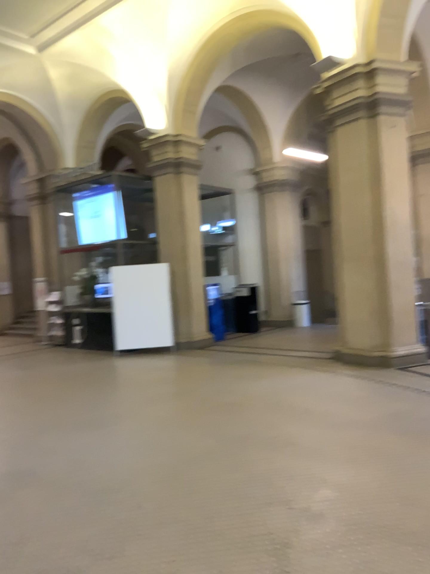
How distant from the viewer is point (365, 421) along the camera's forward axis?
4777 mm

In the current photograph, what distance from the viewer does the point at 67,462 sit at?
423 cm

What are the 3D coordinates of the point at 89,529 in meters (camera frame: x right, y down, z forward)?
(-0.80, 1.60, 3.09)

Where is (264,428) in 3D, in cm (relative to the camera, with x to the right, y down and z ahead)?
(49, 144, 468)

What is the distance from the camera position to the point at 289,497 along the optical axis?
10.9ft

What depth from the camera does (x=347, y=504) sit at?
3.20 metres

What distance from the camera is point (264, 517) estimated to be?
3.08 meters

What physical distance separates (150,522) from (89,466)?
118 cm

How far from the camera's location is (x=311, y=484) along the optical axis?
3518 mm

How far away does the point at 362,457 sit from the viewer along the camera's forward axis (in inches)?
155

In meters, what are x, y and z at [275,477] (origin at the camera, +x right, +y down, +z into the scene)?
(0.47, 1.50, 3.65)

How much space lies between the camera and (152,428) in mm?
4879

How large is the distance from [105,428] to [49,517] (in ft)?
5.62

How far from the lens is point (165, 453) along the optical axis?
167 inches
